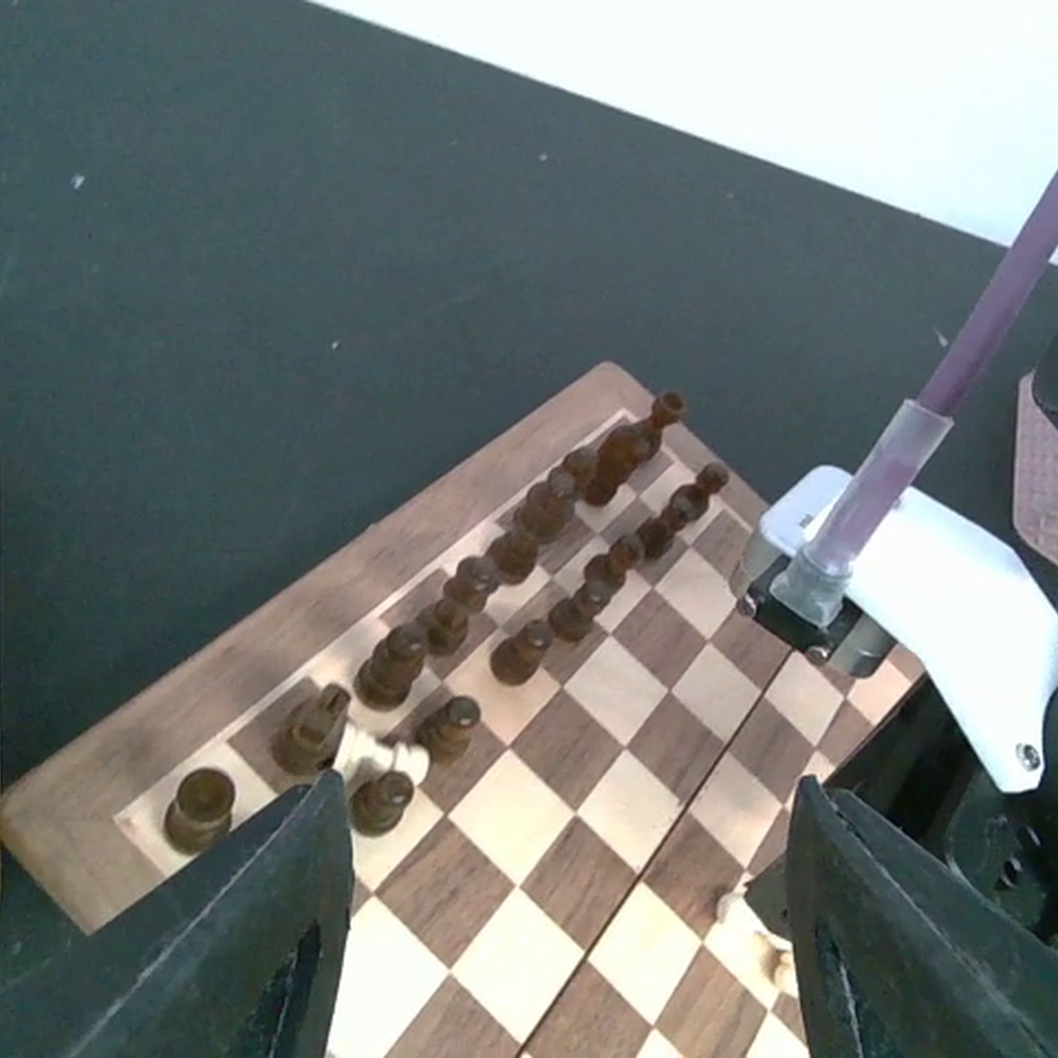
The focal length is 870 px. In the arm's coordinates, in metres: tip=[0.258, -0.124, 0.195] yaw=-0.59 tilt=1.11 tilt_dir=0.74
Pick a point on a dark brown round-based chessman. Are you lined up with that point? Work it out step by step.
Dark brown round-based chessman: at (199, 814)
Where the gripper would land, going straight down: (276, 1008)
Gap right in the image: about -0.034 m
Gap up in the image: about 0.033 m
Image right, in the arm's axes = (cos(yaw), sin(yaw)) = (cos(-0.59), sin(-0.59)) = (0.831, -0.556)
Image up, in the arm's axes = (-sin(yaw), cos(yaw)) = (0.556, 0.831)
Move = gap right * image right + gap up * image up = -0.034 * (0.831, -0.556) + 0.033 * (0.556, 0.831) = (-0.010, 0.046) m
Goal = tip + move = (0.258, -0.124) + (-0.010, 0.046) = (0.248, -0.078) m
Length of the move = sqrt((-0.010)^2 + 0.046^2) = 0.047 m
Lined up (within 0.02 m)? 0.047 >= 0.02, so no
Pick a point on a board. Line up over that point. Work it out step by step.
Board: at (556, 865)
Where the gripper would land, going straight down: (276, 1008)
Gap right in the image: about 0.071 m
Gap up in the image: about 0.041 m
Image right, in the arm's axes = (cos(yaw), sin(yaw)) = (cos(-0.59), sin(-0.59)) = (0.831, -0.556)
Image up, in the arm's axes = (-sin(yaw), cos(yaw)) = (0.556, 0.831)
Move = gap right * image right + gap up * image up = 0.071 * (0.831, -0.556) + 0.041 * (0.556, 0.831) = (0.082, -0.005) m
Goal = tip + move = (0.258, -0.124) + (0.082, -0.005) = (0.340, -0.129) m
Length of the move = sqrt(0.082^2 + (-0.005)^2) = 0.082 m
Lined up before moving (within 0.02 m)? 0.082 >= 0.02, so no
